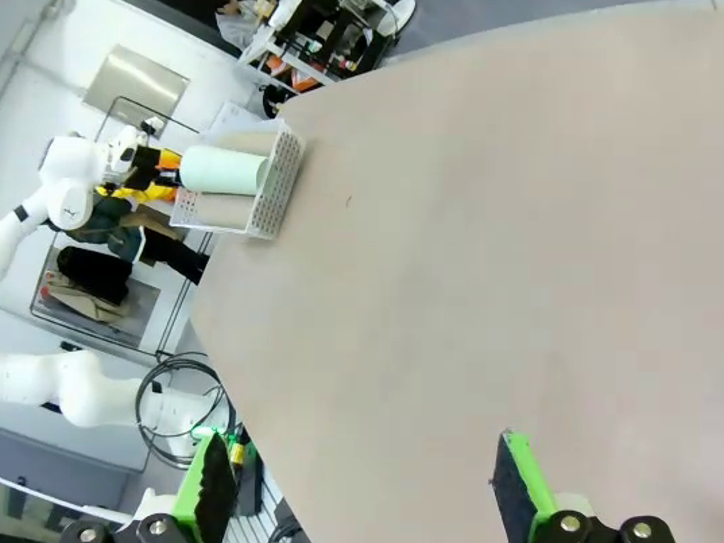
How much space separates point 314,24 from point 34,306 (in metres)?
3.175

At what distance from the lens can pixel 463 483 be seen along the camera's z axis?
1.118ft

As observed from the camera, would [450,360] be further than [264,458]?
No

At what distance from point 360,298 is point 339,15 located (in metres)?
2.866

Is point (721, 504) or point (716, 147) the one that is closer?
point (721, 504)

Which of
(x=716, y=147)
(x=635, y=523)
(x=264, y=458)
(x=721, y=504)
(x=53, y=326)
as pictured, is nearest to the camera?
(x=635, y=523)

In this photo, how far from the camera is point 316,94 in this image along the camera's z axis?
97.3 cm

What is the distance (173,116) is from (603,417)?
172.21 inches

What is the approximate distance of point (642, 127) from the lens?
0.325m

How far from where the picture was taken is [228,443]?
3.137 ft

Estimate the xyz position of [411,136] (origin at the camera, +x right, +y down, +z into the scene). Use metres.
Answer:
(0.062, -0.169, 0.597)

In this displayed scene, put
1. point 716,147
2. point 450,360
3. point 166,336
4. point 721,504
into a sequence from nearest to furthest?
point 721,504 < point 716,147 < point 450,360 < point 166,336

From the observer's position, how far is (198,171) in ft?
2.746

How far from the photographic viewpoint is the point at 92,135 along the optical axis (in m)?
3.684

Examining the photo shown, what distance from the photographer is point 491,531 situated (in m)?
0.302

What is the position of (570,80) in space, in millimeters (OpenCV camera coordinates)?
(194, -180, 406)

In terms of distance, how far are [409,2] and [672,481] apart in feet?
11.144

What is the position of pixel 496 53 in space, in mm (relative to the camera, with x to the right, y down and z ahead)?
(155, -255, 517)

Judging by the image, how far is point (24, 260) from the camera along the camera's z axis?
350.4 centimetres

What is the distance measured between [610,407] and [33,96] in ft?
14.956

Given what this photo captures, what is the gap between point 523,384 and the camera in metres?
0.336

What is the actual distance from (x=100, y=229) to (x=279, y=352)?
3194mm

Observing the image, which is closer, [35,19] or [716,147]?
[716,147]
